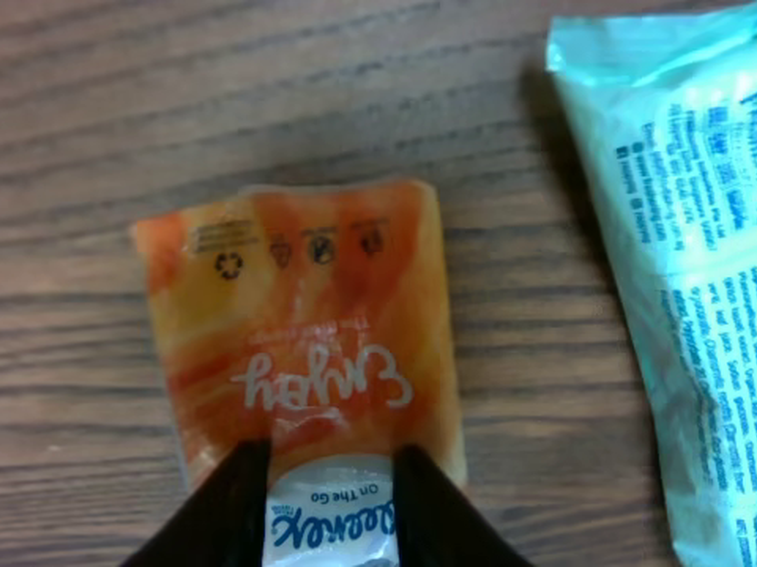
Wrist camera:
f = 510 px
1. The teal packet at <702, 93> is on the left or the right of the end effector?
right
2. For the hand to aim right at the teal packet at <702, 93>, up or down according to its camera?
up
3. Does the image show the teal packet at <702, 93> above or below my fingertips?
above
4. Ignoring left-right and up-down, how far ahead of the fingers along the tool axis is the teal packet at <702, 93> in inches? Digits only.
0.5
